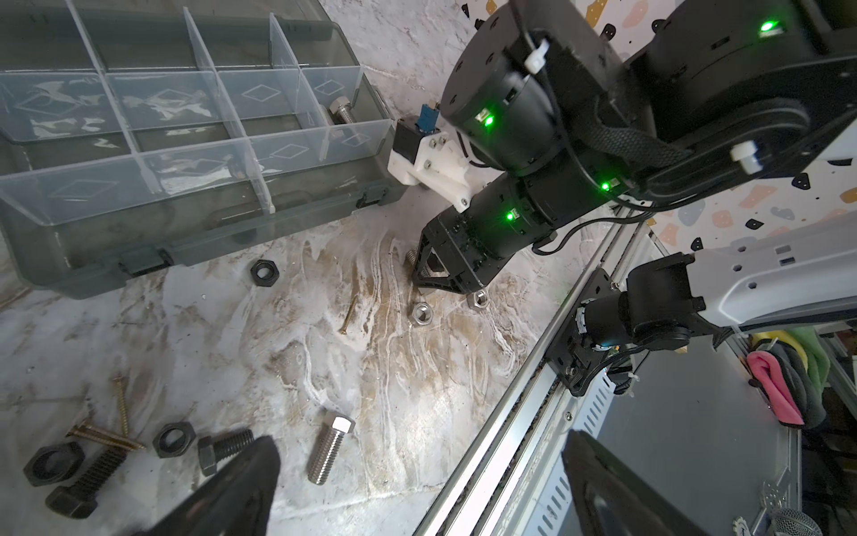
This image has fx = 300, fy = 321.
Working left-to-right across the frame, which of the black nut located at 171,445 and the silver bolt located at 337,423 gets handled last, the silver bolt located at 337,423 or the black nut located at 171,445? The silver bolt
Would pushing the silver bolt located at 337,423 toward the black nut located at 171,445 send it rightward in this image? No
